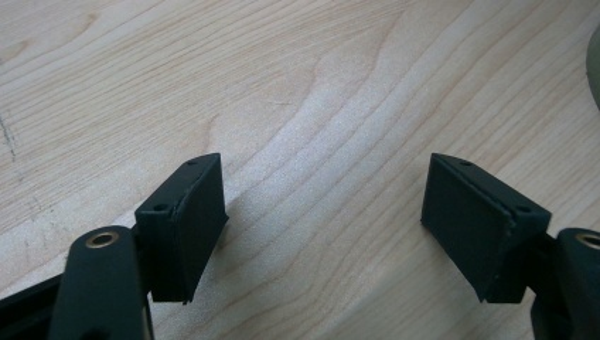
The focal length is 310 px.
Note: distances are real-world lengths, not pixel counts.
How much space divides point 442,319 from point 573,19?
0.530ft

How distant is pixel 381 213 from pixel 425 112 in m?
0.049

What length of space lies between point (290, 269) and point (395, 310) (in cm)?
3.3

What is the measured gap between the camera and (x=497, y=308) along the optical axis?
91 millimetres

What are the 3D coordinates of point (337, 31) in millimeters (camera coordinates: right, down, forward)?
(18, -67, 148)

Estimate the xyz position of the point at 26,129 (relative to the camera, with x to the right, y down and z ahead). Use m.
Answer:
(-0.110, -0.016, 0.123)

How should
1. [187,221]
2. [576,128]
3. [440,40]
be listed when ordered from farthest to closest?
[440,40] → [576,128] → [187,221]

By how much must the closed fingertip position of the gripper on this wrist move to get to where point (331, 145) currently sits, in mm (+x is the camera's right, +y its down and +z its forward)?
(3, -17, 4)

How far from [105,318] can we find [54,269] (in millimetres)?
72

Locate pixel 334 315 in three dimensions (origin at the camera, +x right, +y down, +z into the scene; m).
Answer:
(0.010, 0.043, 0.090)

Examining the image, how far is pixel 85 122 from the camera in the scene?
12.4 cm

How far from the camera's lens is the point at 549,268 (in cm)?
6.1

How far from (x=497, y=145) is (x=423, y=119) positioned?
29 millimetres

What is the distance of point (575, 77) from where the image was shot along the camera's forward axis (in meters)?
0.132

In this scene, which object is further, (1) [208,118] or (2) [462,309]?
(1) [208,118]

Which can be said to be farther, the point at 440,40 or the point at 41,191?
the point at 440,40

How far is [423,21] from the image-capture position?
0.150m

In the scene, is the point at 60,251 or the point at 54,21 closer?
the point at 60,251

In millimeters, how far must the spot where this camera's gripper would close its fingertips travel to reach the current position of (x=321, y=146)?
17

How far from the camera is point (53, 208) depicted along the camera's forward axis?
107mm

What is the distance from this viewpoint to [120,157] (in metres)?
0.116

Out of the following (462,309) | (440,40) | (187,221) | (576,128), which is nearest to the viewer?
(187,221)

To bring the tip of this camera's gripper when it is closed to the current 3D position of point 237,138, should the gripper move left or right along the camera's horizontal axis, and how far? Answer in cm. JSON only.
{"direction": "left", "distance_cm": 3.4}

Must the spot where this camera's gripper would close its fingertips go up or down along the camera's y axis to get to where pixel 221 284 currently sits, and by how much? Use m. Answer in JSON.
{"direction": "down", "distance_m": 0.028}

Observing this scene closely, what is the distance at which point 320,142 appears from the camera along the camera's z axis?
119mm

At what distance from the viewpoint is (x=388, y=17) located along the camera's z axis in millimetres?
152

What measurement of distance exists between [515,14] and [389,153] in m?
0.109
